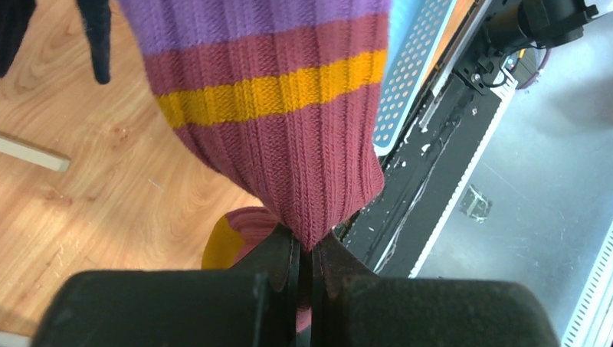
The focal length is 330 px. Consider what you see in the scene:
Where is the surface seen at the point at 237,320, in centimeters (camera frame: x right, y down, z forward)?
(-0.7, 1.4, 3.1)

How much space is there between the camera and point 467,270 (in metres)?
0.51

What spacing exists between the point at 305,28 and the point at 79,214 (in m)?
0.37

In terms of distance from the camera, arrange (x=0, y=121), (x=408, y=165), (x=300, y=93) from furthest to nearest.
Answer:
1. (x=408, y=165)
2. (x=0, y=121)
3. (x=300, y=93)

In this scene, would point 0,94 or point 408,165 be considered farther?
point 408,165

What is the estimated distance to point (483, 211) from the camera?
521mm

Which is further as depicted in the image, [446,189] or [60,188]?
[446,189]

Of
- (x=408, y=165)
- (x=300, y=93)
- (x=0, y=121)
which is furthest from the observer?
(x=408, y=165)

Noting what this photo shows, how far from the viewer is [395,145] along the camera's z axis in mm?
479

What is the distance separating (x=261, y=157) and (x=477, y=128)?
0.52m

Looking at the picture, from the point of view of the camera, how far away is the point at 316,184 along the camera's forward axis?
0.09 meters

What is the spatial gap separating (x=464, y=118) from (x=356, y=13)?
0.49m

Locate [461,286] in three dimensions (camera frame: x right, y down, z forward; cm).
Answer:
(1.6, 1.1, 3.3)

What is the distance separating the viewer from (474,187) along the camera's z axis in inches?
20.30

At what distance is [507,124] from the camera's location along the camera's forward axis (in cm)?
54.0

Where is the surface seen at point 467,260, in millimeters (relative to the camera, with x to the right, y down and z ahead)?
(249, 136, 510)

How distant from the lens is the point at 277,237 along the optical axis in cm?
10.5

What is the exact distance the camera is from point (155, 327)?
31 millimetres

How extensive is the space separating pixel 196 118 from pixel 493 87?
0.55m

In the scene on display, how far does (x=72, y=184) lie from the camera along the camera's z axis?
13.59 inches

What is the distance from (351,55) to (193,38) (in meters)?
0.04

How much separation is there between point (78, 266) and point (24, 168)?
0.11 m
